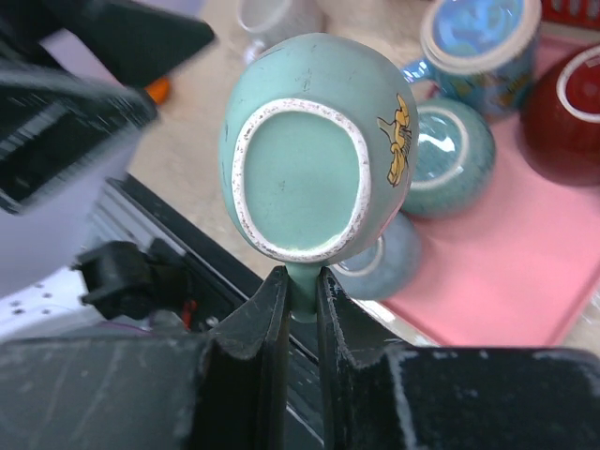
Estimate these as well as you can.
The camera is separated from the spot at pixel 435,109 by 31.2 cm.
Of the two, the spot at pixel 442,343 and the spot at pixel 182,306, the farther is the spot at pixel 182,306.
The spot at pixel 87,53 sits 55.8 cm from the camera.
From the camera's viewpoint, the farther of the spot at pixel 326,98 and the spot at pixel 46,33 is the spot at pixel 46,33.
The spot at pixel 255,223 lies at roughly 11.3 cm from the camera.
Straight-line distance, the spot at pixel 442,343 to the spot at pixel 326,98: 8.3 cm.
